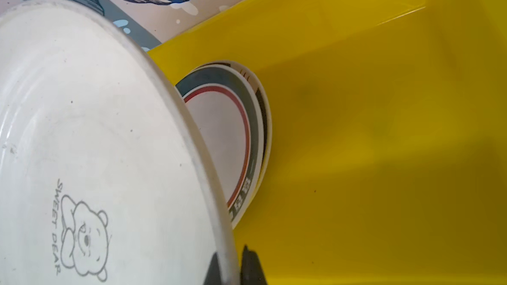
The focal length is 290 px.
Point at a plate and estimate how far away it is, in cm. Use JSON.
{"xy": [217, 93], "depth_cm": 30.8}
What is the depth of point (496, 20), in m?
0.165
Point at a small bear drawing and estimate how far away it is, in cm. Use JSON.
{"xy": [83, 238], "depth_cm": 13.8}
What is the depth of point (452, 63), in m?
0.249
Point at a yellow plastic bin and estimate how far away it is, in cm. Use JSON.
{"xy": [443, 204], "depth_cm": 21.6}
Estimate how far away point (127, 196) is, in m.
0.122
